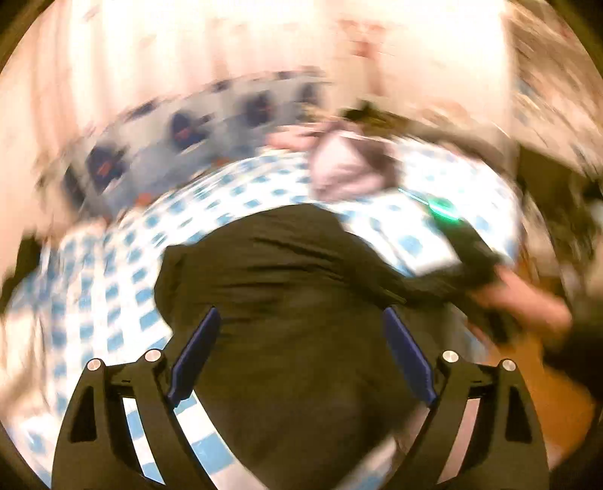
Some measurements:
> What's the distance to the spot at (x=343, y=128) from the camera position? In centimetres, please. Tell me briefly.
74.2 centimetres.
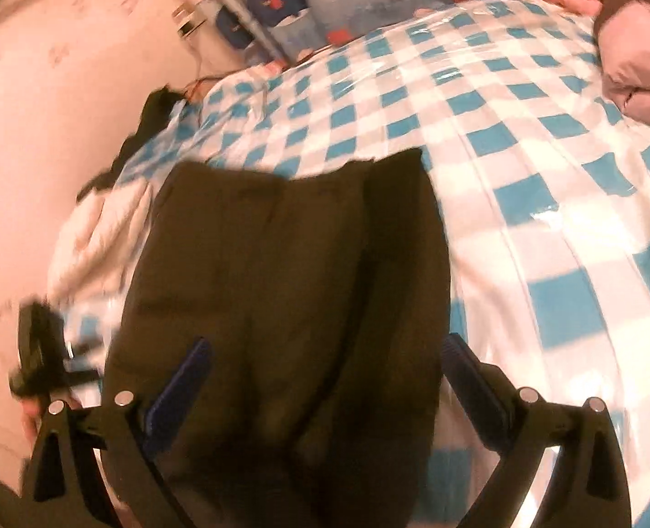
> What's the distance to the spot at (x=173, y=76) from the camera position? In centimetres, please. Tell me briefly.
94.5 centimetres.
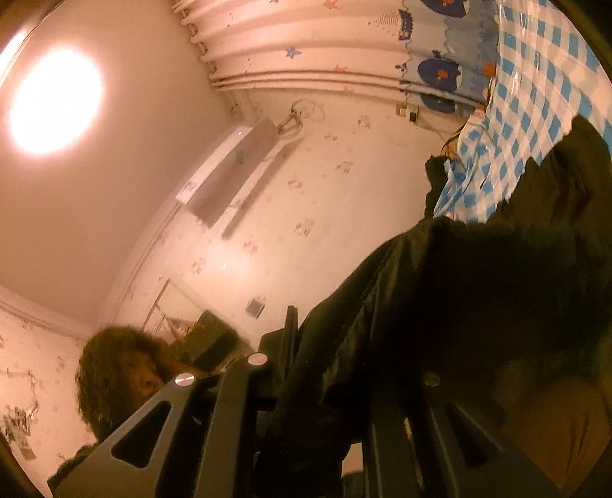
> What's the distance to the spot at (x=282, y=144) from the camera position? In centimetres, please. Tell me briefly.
175.7 centimetres.
